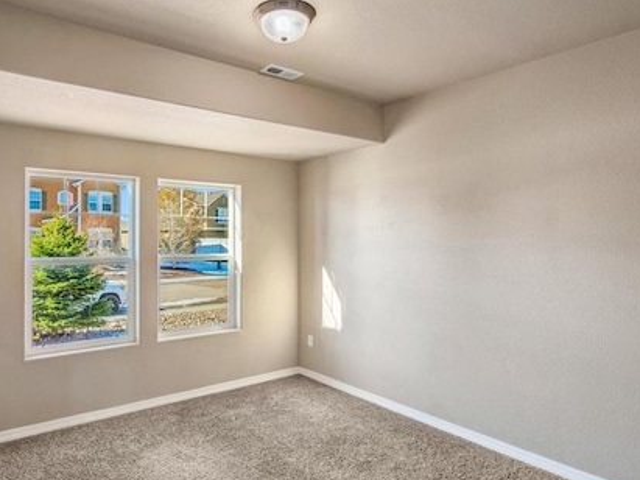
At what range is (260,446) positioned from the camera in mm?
3316

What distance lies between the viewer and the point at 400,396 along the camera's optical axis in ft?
13.4

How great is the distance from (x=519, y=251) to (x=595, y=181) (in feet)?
2.05

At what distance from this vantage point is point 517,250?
3.34 metres

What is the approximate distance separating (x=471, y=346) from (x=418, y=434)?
76 cm

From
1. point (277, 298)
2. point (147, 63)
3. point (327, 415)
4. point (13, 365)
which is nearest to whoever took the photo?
point (147, 63)

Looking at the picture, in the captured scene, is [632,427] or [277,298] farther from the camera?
[277,298]

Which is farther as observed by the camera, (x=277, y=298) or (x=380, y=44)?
(x=277, y=298)

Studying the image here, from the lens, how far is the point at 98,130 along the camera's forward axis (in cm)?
349

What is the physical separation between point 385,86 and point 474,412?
2.48 m

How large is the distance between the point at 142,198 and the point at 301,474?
8.18 ft

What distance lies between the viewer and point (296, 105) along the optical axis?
3517 mm

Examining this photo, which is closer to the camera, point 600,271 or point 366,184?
point 600,271

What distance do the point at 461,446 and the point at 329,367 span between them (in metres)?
1.59

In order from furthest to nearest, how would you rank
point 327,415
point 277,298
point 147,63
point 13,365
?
point 277,298
point 327,415
point 13,365
point 147,63

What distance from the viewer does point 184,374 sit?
13.9 ft

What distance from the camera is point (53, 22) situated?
237 cm

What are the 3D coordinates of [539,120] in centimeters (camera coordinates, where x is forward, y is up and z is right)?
(321, 77, 140)

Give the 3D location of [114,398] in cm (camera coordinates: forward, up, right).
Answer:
(378, -130, -169)

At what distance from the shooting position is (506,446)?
11.1 ft

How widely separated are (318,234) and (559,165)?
235cm

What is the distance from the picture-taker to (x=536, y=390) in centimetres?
325

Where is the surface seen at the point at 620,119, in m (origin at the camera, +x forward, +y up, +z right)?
(2.86, 0.69, 1.68)
